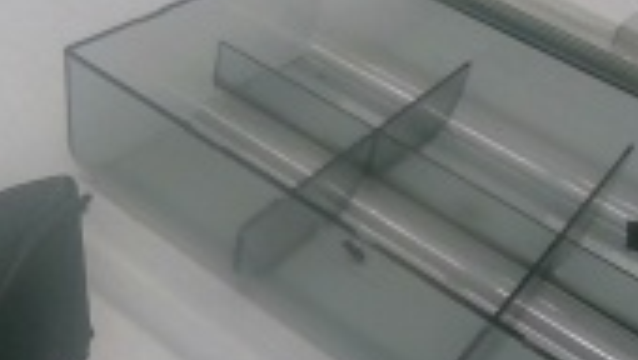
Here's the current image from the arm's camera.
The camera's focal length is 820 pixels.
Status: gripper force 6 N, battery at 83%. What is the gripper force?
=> 6 N
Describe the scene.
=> A large see-through container with crossing dividers sits on a pale surface. Light reflects in bright streaks along it, and part of a dark grey gripper shows at the lower left.
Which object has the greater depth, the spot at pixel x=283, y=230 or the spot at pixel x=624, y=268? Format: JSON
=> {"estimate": "spot at pixel x=624, y=268"}
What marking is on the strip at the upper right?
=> It has fine parallel lines running along its length.
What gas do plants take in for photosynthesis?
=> Carbon dioxide
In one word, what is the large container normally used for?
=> Storage
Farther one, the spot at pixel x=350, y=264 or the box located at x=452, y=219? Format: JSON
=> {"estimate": "box located at x=452, y=219"}
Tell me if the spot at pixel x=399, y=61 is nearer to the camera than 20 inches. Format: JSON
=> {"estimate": true}
